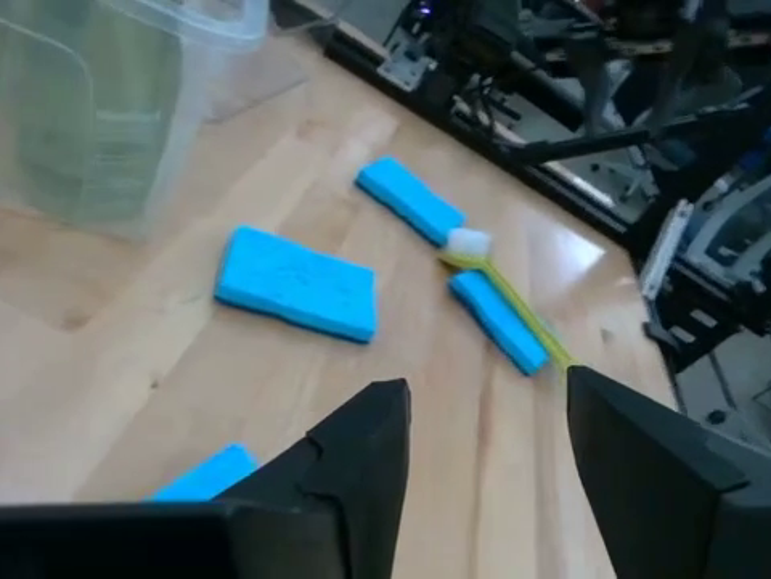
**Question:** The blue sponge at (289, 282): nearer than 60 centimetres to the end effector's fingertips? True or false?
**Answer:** true

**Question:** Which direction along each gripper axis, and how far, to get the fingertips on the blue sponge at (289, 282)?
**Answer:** left by 10.5 centimetres / down by 5.3 centimetres / forward by 22.5 centimetres

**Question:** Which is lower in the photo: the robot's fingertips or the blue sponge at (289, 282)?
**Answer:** the robot's fingertips

